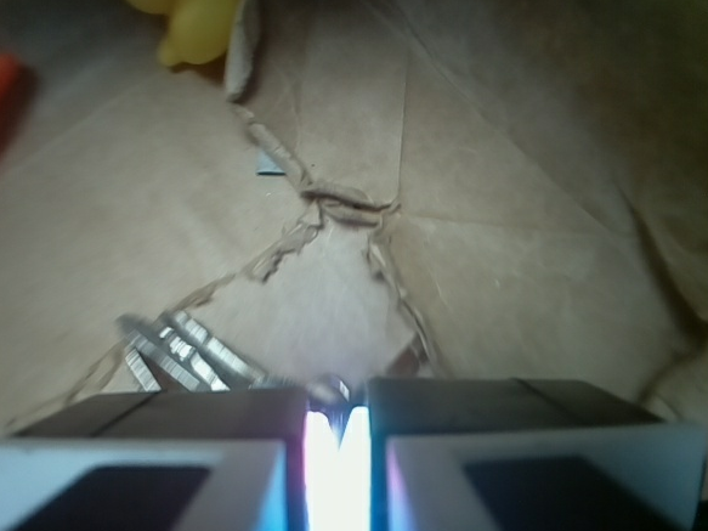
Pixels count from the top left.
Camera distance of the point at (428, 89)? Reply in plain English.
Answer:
11.1 centimeters or so.
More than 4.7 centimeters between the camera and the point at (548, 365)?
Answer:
yes
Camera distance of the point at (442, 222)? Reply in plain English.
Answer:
Looks like 10.4 centimeters.
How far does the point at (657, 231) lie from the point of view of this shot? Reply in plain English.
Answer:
9.4 centimeters from the camera.
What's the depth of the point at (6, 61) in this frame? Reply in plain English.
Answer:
The point at (6, 61) sits about 9.2 centimeters away.
